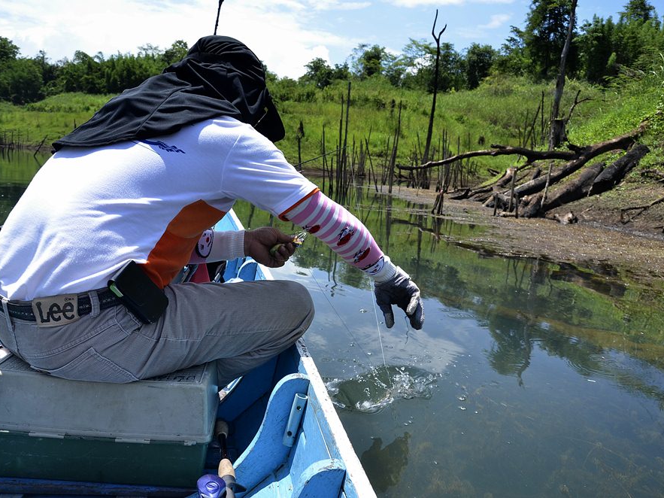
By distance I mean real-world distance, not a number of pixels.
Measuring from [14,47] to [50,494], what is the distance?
83.4 m

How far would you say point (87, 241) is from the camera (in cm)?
150

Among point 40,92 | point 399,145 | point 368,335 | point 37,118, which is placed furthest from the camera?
point 40,92

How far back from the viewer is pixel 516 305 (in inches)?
212

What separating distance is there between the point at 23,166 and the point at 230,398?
71.9 feet

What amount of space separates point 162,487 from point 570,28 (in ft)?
58.0

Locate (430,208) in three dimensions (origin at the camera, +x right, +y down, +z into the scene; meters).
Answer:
(2.43, -1.01, 14.10)

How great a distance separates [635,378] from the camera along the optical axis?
3835 millimetres

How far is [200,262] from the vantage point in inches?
101

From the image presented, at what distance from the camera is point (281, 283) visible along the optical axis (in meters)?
2.05

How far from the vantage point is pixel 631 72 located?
18.7m

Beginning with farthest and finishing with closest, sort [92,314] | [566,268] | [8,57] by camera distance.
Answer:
1. [8,57]
2. [566,268]
3. [92,314]

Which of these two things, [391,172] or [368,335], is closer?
[368,335]

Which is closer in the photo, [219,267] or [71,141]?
[71,141]

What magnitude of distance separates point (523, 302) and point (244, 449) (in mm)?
3894

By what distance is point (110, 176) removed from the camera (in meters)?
1.55

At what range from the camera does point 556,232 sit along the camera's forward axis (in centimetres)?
940

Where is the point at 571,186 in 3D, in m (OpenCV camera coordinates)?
(4.76, -1.25, 11.33)

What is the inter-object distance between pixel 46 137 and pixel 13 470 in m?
33.9

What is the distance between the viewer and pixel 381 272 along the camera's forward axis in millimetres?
2143

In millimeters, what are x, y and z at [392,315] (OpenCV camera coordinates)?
(251, 277, 2379)

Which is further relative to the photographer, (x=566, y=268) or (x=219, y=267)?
(x=566, y=268)

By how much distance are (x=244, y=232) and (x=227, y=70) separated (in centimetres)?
83
